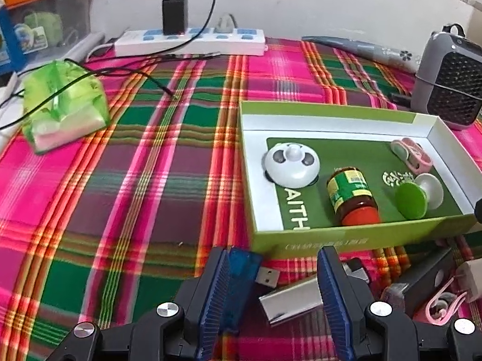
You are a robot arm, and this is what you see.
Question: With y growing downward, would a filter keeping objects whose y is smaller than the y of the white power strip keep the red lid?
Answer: no

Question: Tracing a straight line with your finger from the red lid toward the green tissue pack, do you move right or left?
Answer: left

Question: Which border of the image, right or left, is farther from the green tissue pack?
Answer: right

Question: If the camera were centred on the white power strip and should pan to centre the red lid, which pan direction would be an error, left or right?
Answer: left

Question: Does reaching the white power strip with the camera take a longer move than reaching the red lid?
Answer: yes

